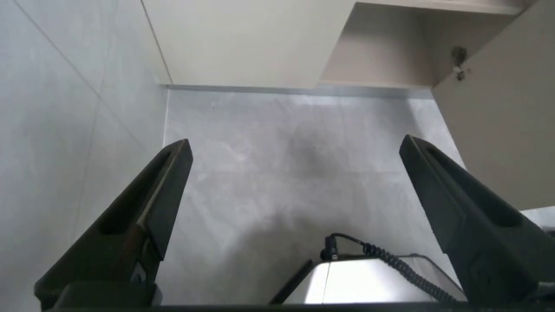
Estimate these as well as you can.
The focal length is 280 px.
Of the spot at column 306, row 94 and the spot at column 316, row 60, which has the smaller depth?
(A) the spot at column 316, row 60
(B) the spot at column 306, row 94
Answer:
(A) the spot at column 316, row 60
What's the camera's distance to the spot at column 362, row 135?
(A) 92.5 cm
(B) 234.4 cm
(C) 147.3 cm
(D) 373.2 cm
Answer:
(A) 92.5 cm
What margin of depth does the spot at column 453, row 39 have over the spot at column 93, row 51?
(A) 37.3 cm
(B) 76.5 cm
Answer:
(A) 37.3 cm
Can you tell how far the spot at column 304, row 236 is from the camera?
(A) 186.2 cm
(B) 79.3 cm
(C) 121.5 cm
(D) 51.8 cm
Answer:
(B) 79.3 cm
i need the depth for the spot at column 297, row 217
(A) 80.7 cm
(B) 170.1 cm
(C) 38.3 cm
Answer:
(A) 80.7 cm
